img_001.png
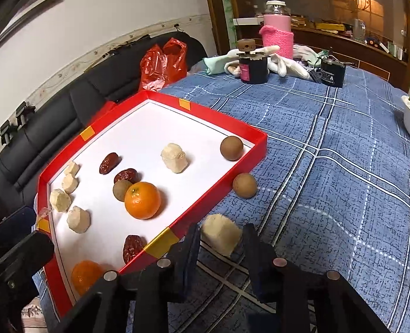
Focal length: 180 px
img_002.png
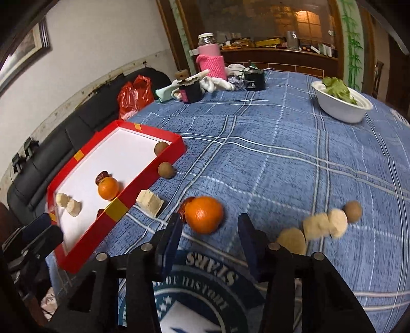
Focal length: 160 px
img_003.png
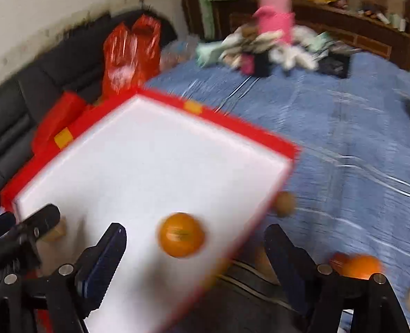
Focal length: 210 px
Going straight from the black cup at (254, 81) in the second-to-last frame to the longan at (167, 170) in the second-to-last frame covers 327 mm.
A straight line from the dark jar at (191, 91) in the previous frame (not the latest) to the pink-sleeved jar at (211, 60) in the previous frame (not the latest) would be 145 mm long.
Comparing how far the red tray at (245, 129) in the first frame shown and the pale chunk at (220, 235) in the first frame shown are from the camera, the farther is the red tray.
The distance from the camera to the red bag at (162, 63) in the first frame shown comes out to 755 mm.
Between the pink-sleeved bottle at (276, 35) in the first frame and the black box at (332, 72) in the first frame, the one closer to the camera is the black box.
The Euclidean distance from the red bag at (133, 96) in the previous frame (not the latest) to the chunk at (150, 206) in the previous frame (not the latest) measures 885 mm.
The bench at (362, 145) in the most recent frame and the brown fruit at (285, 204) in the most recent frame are 146 mm apart.
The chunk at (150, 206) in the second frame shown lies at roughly 154 mm from the camera.
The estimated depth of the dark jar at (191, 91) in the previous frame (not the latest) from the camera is 352 mm.
